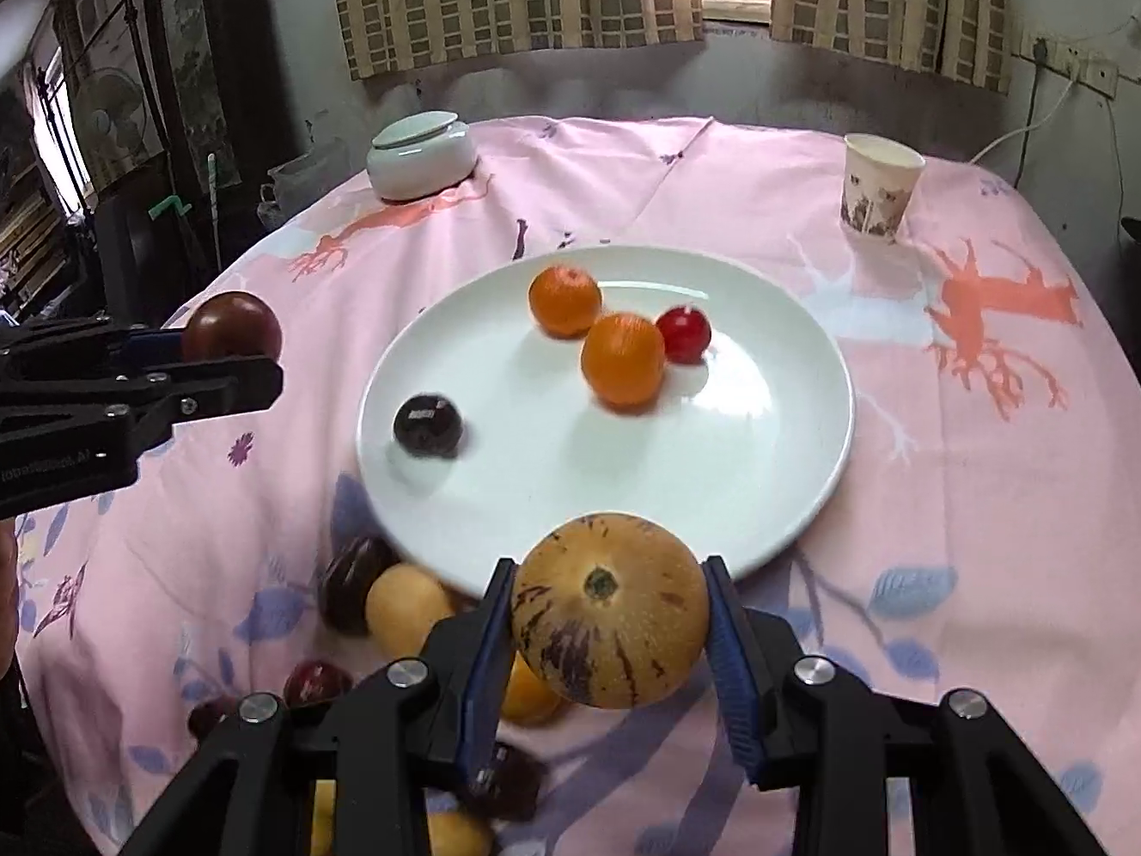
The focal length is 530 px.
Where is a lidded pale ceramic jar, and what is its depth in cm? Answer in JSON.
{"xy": [420, 157], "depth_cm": 50.9}
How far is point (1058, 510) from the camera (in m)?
0.200
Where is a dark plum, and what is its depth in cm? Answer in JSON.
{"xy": [424, 424], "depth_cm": 25.0}
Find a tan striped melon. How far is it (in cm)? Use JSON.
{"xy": [611, 620], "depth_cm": 9.2}
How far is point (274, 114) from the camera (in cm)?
118.5
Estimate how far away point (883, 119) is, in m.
0.849
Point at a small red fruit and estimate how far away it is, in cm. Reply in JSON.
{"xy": [683, 334], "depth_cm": 28.5}
